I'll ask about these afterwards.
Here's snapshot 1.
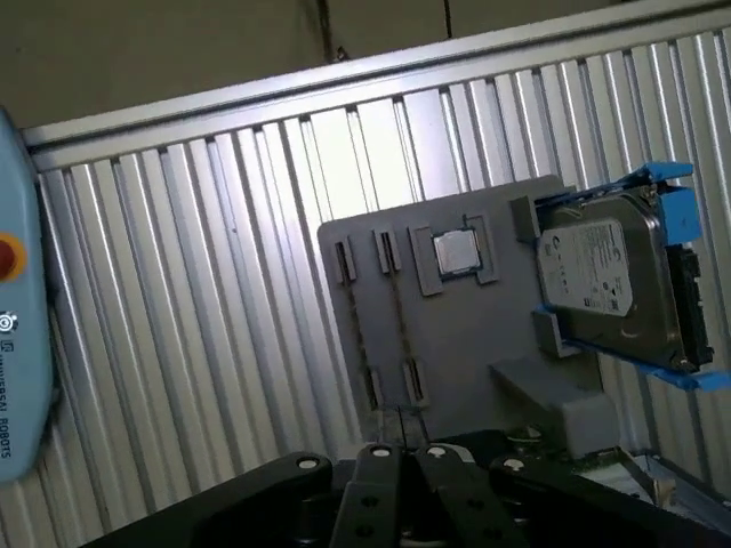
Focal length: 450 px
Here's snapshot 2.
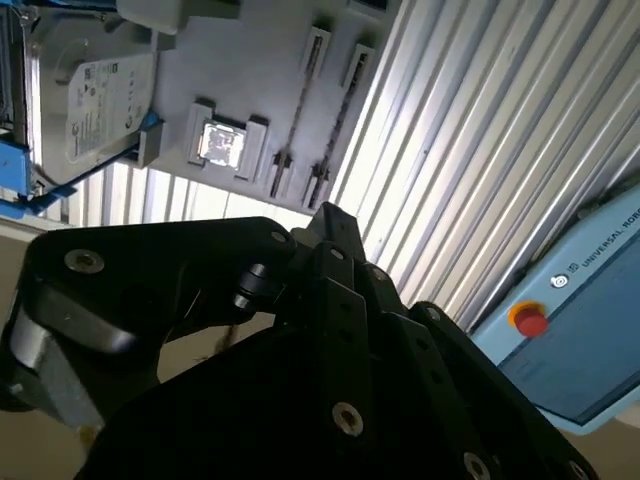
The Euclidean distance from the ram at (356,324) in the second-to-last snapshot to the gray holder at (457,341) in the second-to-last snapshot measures 3.3 in.
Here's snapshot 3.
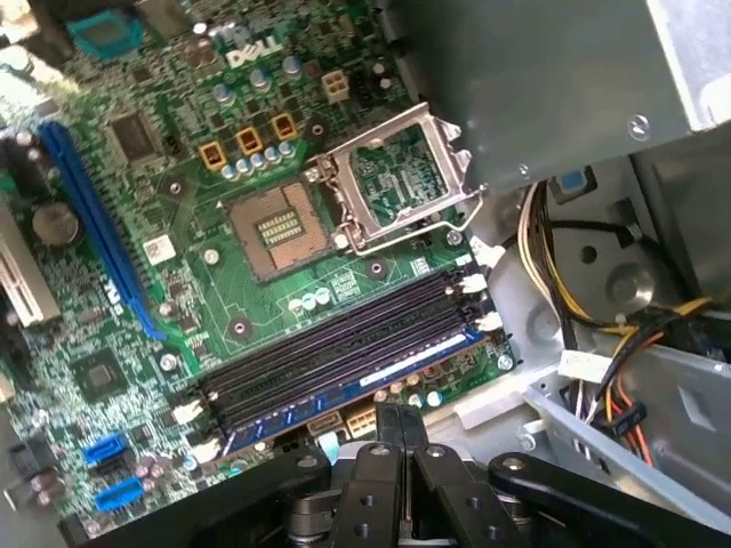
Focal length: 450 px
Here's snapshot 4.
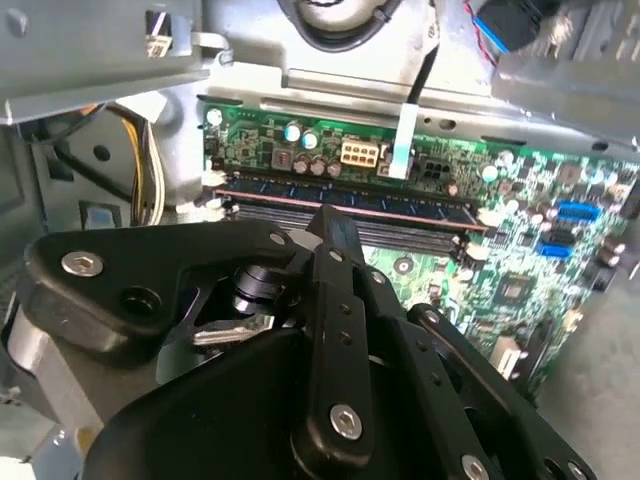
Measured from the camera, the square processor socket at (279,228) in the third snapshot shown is 8.9 in away.
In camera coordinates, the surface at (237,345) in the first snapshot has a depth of 14.8 in.
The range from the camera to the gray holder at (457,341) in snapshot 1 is 14.7 in.
